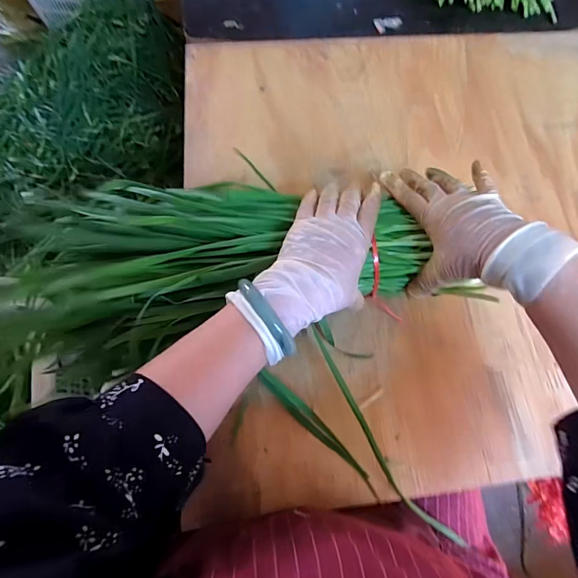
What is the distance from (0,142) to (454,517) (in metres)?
1.297

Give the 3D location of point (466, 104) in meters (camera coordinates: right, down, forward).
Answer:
(0.257, -0.267, 0.515)

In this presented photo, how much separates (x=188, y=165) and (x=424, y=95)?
13.75 inches

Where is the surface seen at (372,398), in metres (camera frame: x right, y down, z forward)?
(0.086, 0.109, 0.400)

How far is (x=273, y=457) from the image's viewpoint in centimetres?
38.3

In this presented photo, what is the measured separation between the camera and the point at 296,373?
16.07 inches

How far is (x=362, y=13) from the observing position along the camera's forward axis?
59.4 centimetres

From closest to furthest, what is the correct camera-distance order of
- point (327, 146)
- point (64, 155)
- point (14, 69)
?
point (327, 146) < point (64, 155) < point (14, 69)

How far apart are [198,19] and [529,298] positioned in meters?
0.629

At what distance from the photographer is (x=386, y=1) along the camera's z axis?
1.994 ft

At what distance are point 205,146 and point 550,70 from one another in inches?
21.09

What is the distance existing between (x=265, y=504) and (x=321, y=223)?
26.0 centimetres

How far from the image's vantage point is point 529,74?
53.2cm

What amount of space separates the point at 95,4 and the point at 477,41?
94.8 centimetres

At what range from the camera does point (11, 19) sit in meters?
1.221

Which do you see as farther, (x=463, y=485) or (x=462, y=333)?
(x=462, y=333)

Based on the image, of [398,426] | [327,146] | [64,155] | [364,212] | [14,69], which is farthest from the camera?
[14,69]

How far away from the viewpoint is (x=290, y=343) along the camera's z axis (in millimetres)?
286

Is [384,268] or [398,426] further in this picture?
[398,426]

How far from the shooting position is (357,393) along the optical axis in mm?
403

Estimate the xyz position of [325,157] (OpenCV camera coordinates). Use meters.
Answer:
(0.048, -0.175, 0.486)

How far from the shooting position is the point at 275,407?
0.391 metres

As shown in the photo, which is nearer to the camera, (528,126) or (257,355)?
(257,355)
